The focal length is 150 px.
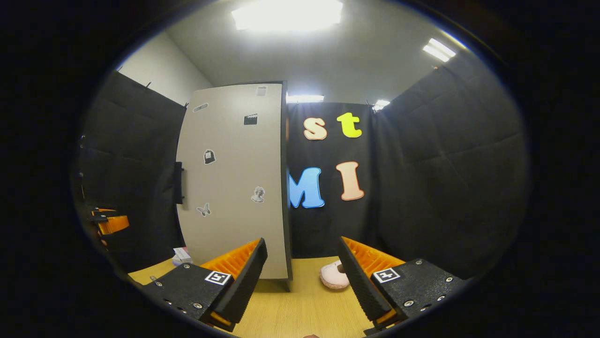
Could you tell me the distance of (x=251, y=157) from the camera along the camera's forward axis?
31.6 centimetres

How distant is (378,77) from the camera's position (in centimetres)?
171.7

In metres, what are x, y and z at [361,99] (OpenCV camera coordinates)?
(1.173, -1.610, 2.420)

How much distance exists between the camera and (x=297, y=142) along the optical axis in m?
1.019

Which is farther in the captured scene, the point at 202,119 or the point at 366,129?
the point at 366,129

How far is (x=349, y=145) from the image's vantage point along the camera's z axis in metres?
1.010

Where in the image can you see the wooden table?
(300, 310)

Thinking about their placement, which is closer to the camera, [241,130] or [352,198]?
[241,130]

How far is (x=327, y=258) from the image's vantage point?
27.65 inches

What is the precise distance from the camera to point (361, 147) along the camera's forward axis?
100.1 cm

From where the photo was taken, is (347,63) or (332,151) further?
(347,63)

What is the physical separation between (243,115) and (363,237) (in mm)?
983

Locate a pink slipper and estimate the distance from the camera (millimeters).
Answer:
[333, 275], 410 millimeters

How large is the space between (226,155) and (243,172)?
2.54 inches

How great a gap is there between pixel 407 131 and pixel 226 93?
969 millimetres

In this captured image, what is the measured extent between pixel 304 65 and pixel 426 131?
78.10 inches

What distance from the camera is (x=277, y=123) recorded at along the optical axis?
1.083 ft

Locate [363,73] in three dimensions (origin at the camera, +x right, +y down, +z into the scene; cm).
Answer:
(98.6, -175.4, 171.7)

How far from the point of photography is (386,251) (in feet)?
2.245
